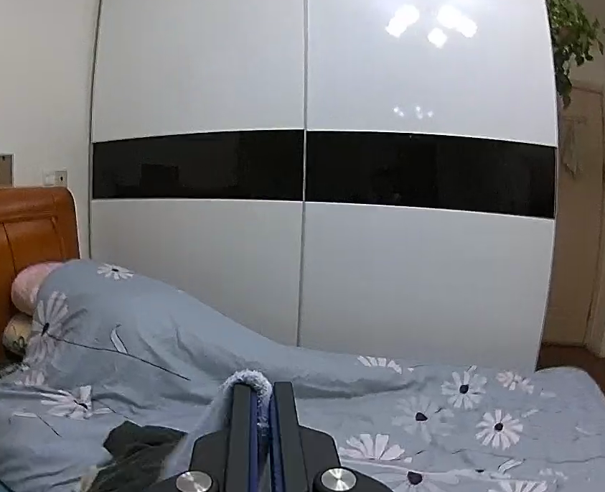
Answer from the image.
**Question:** Give a pixel on a blue floral duvet, and its distance along the optical axis in m. If something is missing from the image, reply "unknown".
**Answer:** (472, 433), 1.00 metres

**Question:** the depth at the spot at pixel (4, 117)? Use m. Just the number.
**Answer:** 1.46

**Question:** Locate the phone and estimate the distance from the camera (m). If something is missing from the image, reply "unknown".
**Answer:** unknown

